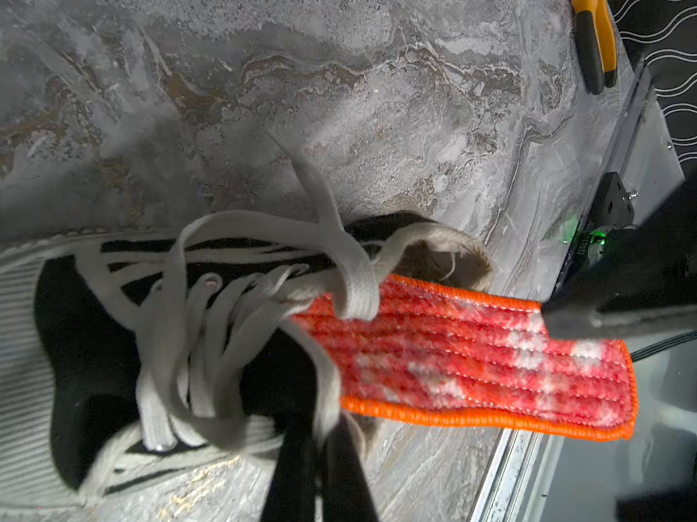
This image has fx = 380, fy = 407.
Figure out whether the red insole near [466, 365] or the surface at [538, 32] is nearer the camera. Return JSON. Answer: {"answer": "red insole near [466, 365]"}
What's the z-distance of the surface at [601, 0] from the camera, in inches? Return JSON. Answer: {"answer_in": 15.4}
Which one is more in the foreground, the surface at [676, 428] or the surface at [293, 488]? Return JSON. Answer: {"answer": "surface at [293, 488]"}
